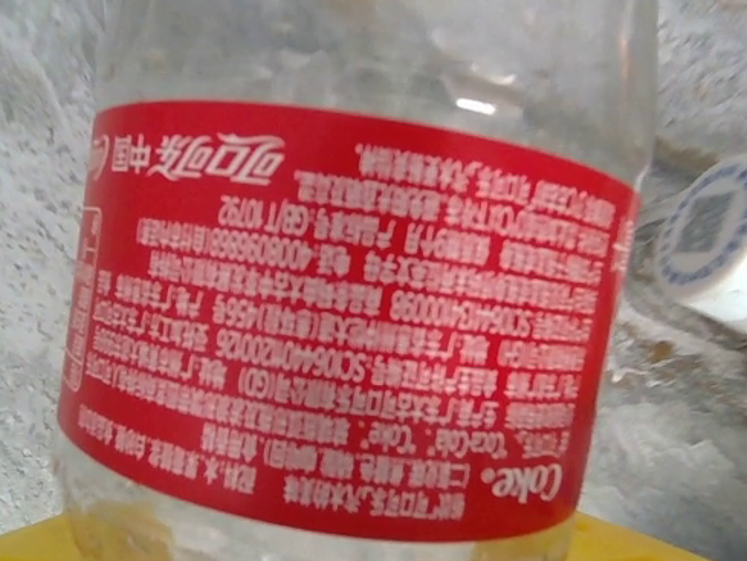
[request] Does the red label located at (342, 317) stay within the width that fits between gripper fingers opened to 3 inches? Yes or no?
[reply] Yes.
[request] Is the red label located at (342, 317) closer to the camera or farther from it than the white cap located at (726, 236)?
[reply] Closer.
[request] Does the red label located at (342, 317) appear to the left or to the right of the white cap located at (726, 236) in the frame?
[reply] Left.
